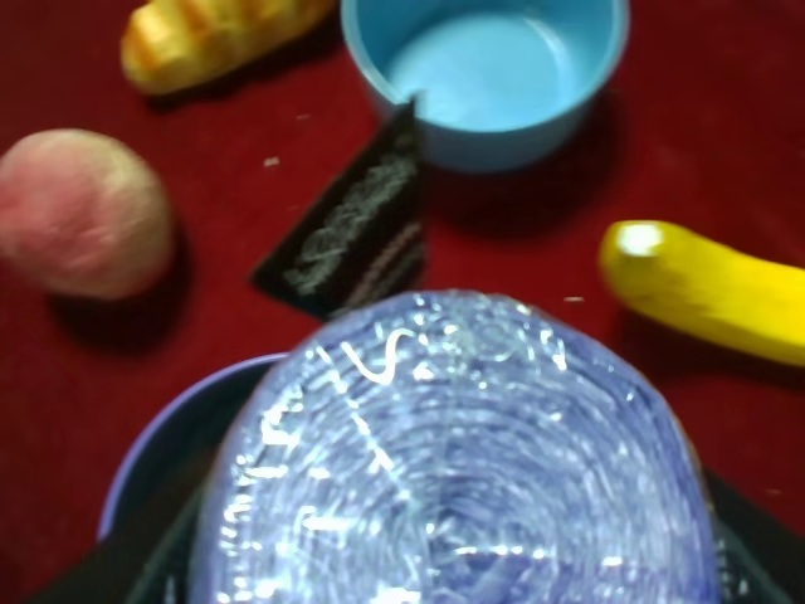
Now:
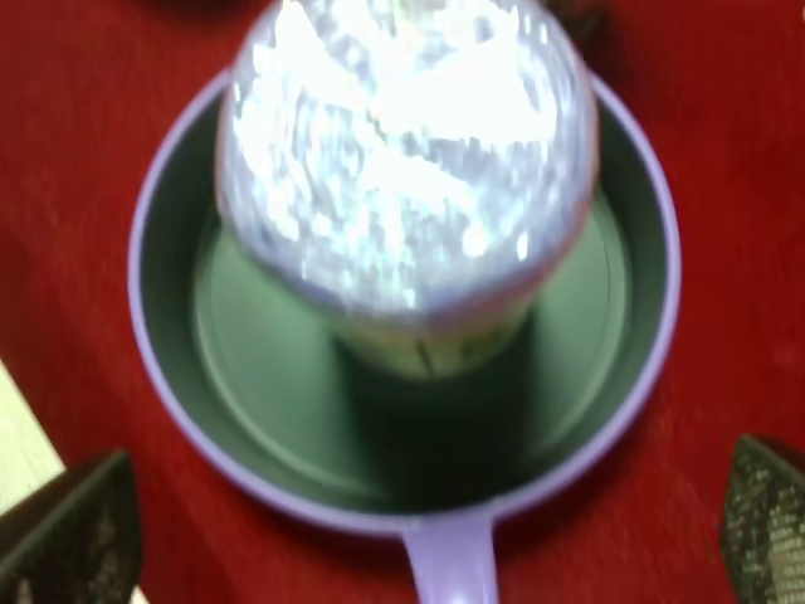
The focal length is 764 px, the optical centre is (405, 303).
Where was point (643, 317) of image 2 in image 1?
hidden
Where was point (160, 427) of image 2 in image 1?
out of view
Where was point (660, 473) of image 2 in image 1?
out of view
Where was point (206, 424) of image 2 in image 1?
out of view
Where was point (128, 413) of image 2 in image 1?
out of view
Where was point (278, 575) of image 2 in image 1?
out of view
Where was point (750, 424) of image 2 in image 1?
out of view
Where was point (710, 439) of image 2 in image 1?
out of view
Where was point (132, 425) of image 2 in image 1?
out of view
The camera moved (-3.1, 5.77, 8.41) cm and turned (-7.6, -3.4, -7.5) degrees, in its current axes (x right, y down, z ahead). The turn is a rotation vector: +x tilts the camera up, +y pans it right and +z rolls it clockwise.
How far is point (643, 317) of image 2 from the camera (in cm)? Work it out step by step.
Same point in image 1: hidden, so can't triangulate
Estimated depth ≈ 21.9 cm
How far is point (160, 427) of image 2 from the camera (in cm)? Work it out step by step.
Same point in image 1: out of view, so can't triangulate
Estimated depth ≈ 23.8 cm
